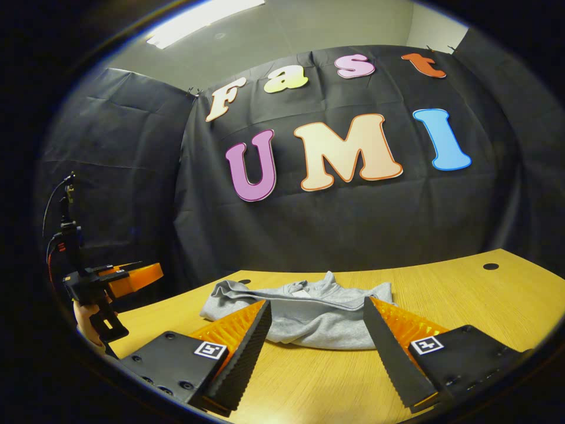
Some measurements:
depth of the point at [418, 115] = 490 mm
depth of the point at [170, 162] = 899 mm
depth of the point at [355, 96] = 598 mm
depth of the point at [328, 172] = 646 mm
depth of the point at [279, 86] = 742 mm
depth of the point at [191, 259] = 941 mm
